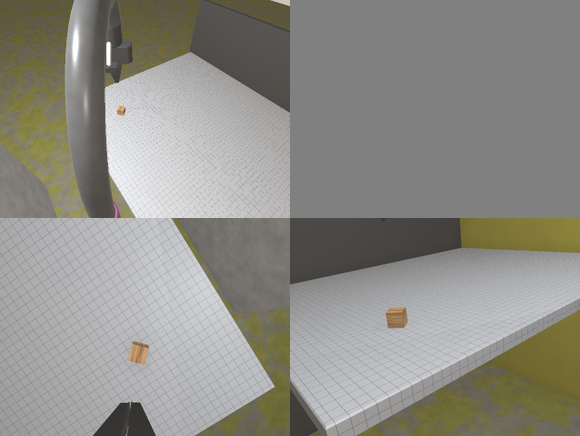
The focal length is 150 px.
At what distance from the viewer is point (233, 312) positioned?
2.944 ft

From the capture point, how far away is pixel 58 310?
0.930 feet

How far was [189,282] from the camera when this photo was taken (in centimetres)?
27.9

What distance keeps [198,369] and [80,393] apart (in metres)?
0.236

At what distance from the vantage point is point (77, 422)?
0.298 metres

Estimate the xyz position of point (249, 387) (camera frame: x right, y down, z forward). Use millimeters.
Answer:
(204, 117, 292)

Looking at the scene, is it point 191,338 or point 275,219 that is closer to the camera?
point 191,338

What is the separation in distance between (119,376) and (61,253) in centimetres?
25.7

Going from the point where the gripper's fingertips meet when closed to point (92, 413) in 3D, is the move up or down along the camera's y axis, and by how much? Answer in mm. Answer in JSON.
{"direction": "down", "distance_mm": 117}

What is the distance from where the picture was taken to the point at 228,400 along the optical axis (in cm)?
29.4

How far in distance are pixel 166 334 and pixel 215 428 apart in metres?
0.997

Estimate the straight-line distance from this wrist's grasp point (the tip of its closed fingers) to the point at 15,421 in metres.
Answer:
0.344

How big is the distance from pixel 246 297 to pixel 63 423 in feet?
2.803

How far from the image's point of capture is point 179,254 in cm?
27.6

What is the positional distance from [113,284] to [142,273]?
0.059 metres

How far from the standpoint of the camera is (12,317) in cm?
28.5

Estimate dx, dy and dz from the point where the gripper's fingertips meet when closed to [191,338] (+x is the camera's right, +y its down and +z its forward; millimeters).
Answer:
(100, -32, 183)

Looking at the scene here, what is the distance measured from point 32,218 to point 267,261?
0.684 metres

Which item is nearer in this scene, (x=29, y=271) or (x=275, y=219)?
(x=29, y=271)

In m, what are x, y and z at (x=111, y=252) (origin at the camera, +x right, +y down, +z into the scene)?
(-0.062, -0.139, 0.276)

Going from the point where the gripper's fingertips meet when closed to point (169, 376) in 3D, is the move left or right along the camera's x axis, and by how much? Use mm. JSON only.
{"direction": "right", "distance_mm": 58}

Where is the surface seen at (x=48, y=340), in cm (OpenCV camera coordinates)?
(-18.6, 2.6, 28.7)

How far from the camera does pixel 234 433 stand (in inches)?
37.28

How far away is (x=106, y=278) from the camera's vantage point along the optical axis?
27.9 centimetres
